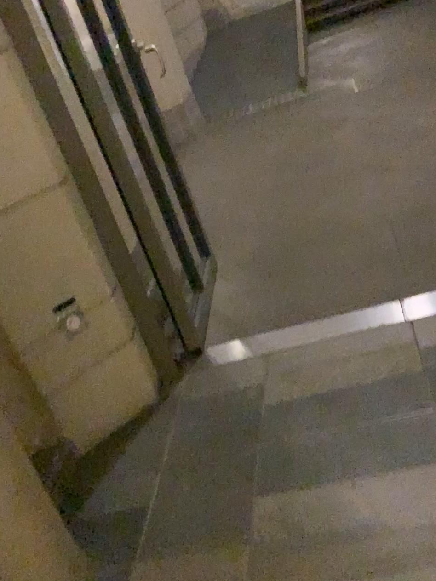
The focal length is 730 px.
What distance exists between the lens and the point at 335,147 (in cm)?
464

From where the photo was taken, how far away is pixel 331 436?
6.69 feet

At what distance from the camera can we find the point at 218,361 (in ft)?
8.68

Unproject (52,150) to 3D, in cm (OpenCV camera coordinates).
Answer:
(-51, -43, 225)

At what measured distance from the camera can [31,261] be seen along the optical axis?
7.27 feet

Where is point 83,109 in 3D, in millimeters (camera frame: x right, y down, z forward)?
(-439, -593, 2397)

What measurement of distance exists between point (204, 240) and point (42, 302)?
151cm

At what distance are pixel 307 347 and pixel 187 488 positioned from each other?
719mm

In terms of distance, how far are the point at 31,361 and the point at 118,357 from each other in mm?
300

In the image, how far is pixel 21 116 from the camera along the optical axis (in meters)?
2.14

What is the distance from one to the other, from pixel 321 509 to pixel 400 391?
48cm

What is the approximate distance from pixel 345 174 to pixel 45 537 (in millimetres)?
2825

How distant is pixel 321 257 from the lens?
3161mm

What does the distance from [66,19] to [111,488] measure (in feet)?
4.83

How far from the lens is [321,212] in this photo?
365 cm

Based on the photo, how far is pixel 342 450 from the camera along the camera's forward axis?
1.97m

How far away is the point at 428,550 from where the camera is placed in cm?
159

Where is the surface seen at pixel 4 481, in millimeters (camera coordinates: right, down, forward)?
(-493, 441, 1713)
